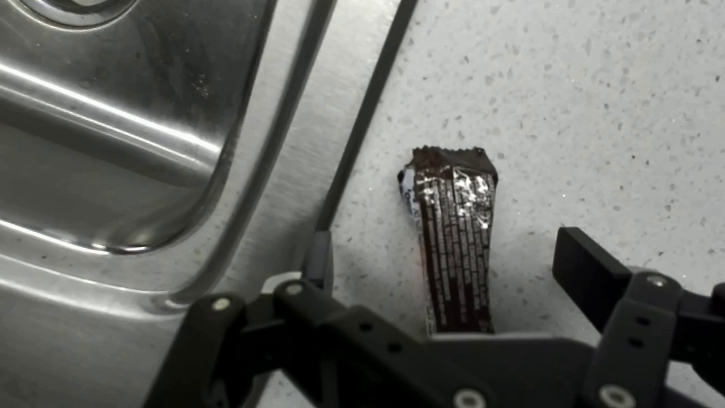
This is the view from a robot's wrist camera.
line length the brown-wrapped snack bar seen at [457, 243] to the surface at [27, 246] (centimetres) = 19
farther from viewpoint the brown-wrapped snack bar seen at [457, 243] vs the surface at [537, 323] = surface at [537, 323]
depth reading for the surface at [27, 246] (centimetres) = 19
